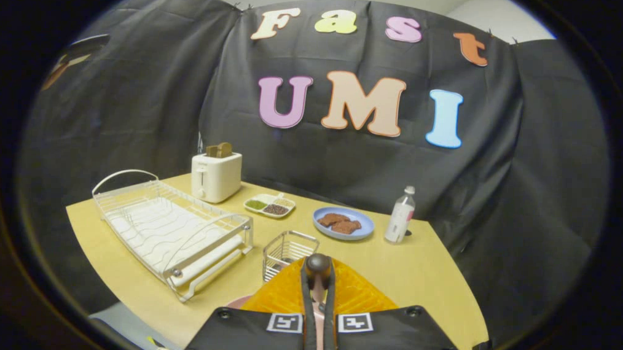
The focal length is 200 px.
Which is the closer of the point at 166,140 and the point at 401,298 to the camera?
the point at 401,298

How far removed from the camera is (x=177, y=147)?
3.151ft

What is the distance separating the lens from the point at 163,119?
2.667 feet

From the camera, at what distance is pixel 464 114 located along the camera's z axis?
2.231ft

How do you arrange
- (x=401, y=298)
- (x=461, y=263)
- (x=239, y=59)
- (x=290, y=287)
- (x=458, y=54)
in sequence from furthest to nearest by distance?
(x=239, y=59) > (x=461, y=263) > (x=458, y=54) > (x=401, y=298) > (x=290, y=287)

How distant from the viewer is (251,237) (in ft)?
1.398

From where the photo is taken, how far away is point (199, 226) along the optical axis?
1.534 ft

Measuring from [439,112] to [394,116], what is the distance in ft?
0.713

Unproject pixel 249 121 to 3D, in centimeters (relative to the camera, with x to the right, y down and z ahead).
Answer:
(-33.0, -32.3, 99.6)

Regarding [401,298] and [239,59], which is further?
[239,59]

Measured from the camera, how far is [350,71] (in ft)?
2.629

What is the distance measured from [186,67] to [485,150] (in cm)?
161.6

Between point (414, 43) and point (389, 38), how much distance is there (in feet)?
0.421

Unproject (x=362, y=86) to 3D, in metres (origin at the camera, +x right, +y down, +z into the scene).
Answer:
(0.223, -0.456, 0.803)

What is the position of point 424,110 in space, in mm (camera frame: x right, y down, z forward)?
(493, -329, 742)

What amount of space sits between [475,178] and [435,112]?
1.313 feet

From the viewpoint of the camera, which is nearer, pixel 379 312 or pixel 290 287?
pixel 379 312

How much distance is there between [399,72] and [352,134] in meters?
0.412

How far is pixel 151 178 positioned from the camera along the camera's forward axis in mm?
825

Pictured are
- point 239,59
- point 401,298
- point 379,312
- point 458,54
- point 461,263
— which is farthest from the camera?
point 239,59

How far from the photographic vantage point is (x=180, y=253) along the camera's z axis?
1.117ft

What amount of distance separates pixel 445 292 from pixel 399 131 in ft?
2.376

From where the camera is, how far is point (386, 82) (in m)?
0.766
